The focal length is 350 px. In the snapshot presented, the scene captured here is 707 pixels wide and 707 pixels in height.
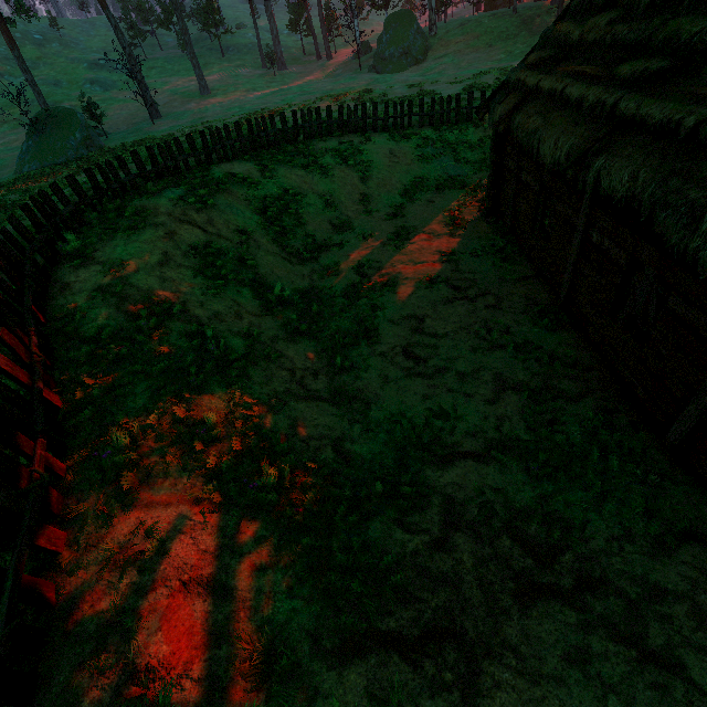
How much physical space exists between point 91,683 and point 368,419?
4.95 m

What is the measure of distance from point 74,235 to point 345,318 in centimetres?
719

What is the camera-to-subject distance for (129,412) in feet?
19.3

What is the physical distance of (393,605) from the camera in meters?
4.24

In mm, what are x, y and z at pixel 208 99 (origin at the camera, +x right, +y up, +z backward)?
(-17953, 31332, -43688)

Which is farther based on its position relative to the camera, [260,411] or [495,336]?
[495,336]

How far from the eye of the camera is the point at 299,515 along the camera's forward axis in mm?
4934

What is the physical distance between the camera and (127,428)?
5660mm

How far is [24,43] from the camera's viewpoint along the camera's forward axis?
59.6m

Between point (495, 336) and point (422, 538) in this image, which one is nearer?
point (422, 538)

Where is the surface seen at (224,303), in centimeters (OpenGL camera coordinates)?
(-326, 127, -895)

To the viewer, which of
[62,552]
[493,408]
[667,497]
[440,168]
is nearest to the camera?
[62,552]

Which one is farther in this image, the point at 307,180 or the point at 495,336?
the point at 307,180

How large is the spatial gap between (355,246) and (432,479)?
929cm

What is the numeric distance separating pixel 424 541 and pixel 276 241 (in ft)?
34.6

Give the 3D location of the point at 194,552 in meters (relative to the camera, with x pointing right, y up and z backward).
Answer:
(-1.95, -2.46, -4.36)

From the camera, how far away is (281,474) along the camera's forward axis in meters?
5.59

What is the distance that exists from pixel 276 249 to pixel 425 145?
11.1 m

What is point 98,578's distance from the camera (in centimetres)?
402

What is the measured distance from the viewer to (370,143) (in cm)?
1773

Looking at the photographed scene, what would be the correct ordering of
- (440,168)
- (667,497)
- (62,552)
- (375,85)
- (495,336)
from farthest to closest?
(375,85) → (440,168) → (495,336) → (667,497) → (62,552)

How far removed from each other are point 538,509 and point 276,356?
5.82 m

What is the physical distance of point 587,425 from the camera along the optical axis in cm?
611
